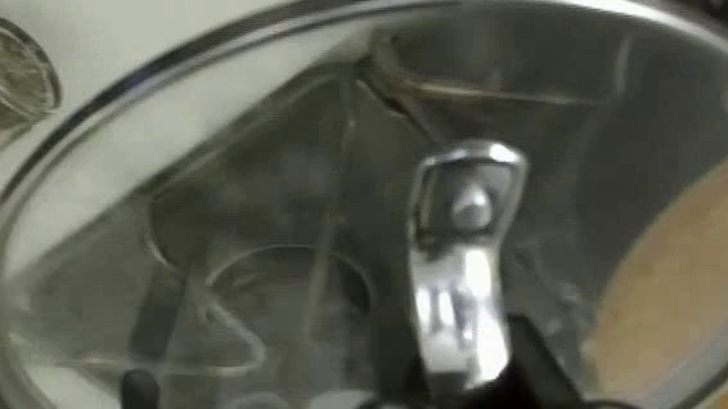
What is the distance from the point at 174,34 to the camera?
1.176ft

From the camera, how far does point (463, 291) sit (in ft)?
0.514

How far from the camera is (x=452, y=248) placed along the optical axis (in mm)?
158

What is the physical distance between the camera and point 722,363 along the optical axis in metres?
0.214

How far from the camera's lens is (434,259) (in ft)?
0.522

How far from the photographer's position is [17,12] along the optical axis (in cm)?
34.6

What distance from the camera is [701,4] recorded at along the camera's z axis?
0.350 meters

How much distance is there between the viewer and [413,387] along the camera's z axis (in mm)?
141

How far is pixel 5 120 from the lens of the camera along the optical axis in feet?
1.089
